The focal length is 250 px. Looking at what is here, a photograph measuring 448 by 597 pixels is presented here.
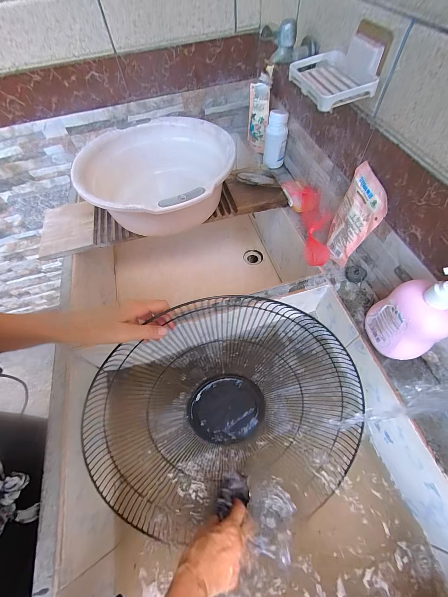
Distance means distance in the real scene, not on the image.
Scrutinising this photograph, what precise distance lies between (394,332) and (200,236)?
1.983ft

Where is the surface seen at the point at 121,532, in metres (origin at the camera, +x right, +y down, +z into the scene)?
(-0.175, 0.400, 0.423)

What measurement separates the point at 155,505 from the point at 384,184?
63.5 centimetres

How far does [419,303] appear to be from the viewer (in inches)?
12.07

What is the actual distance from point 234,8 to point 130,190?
0.493m

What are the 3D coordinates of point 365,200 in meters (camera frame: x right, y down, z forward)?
(0.224, -0.155, 0.391)

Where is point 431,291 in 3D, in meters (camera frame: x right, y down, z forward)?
(0.248, -0.009, 0.296)

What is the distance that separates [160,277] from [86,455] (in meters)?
0.502

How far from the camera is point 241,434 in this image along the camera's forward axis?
1.465ft

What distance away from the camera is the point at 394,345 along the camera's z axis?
13.90 inches

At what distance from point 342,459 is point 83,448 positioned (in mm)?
422

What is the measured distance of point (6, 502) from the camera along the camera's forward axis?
29.7cm

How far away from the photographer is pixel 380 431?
1.375 ft

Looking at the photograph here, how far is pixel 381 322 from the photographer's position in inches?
14.44

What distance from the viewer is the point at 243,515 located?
389 mm

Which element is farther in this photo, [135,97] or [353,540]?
[135,97]

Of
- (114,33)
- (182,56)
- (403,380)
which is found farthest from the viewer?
(182,56)

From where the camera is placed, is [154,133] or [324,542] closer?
[324,542]

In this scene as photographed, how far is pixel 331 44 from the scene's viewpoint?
394mm

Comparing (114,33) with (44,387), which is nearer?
(114,33)

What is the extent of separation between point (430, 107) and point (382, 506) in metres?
0.565

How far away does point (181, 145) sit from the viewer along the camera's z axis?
60.9 centimetres

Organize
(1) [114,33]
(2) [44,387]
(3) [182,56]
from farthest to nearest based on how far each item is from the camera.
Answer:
(2) [44,387] > (3) [182,56] > (1) [114,33]
